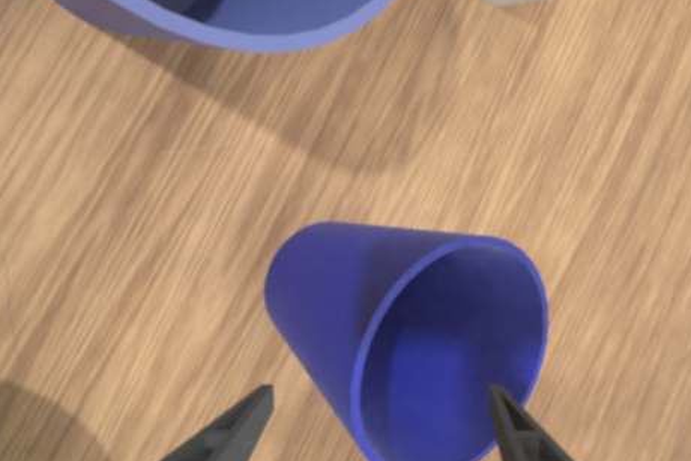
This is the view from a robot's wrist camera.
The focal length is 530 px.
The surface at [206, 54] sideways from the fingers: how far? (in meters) left by 0.07 meters
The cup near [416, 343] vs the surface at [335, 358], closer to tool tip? the surface at [335, 358]
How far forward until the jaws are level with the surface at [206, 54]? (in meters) ~0.07 meters
